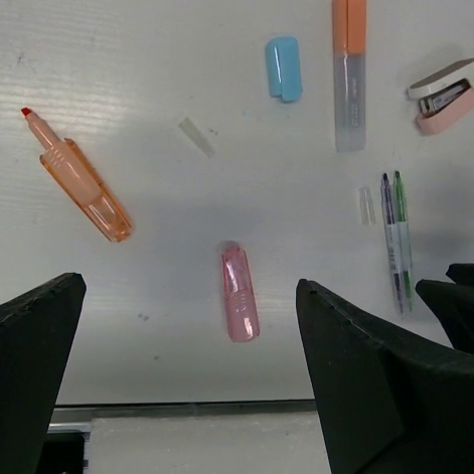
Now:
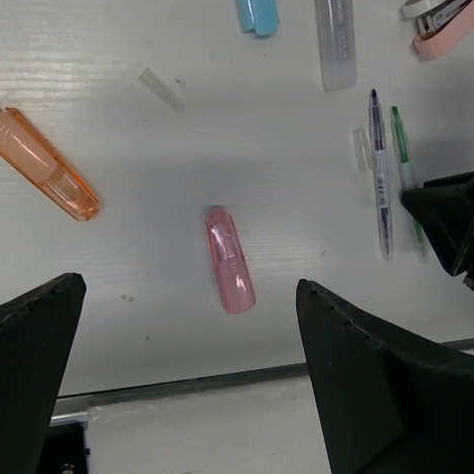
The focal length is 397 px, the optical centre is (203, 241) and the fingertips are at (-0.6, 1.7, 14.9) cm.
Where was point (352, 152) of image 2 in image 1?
[358, 207]
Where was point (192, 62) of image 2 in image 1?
[226, 117]
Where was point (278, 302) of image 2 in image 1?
[280, 336]
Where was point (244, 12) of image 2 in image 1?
[273, 80]
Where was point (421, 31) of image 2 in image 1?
[423, 110]
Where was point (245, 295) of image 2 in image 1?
[250, 326]
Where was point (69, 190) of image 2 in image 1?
[107, 214]
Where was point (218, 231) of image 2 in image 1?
[232, 265]
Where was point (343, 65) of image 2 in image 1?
[354, 132]
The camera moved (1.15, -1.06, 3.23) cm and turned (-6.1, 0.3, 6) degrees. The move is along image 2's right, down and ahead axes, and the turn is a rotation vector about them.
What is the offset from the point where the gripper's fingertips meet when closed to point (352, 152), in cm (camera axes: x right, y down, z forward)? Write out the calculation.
Same point in image 1: (358, 207)
Lens distortion: small
With the camera's turn undone = (358, 207) rotated by (6.1, -0.3, -6) degrees = (352, 148)
Parallax in y = 148 - 152 = -4 px, too small to triangulate
Estimated depth ~ 30.7 cm
Right of the camera ~ 11.7 cm
Down from the camera ~ -6.9 cm
Offset = (right, down, depth) - fingertips = (11.7, -6.9, 30.7) - (-0.6, 1.7, 14.9) = (12.3, -8.6, 15.8) cm
If I closed now, would that point be between the fingertips? no
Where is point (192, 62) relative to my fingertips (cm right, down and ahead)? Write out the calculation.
Same point in image 1: (226, 117)
Lens distortion: small
With the camera's turn undone = (226, 117) rotated by (6.1, -0.3, -6) degrees = (209, 67)
Parallax in x = 209 - 192 = 17 px
Pixels from centre = 209 - 203 = 6 px
Depth = (focal length * move right - pixels from centre * move ahead) / parallax = (397 * 1.15 - 6 * 3.23) / 17 = (456.55 - 19.38) / 17 = 437.17 / 17 = 25.7 cm
Right of the camera = (x - centre x) * depth / focal length = (192 - 203) * 25.7 / 397 = -0.7 cm
Down from the camera = (y - centre y) * depth / focal length = (62 - 241) * 25.7 / 397 = -11.6 cm
Offset = (right, down, depth) - fingertips = (-0.7, -11.6, 25.7) - (-0.6, 1.7, 14.9) = (-0.1, -13.3, 10.8) cm
If I closed now, would that point be between the fingertips? no
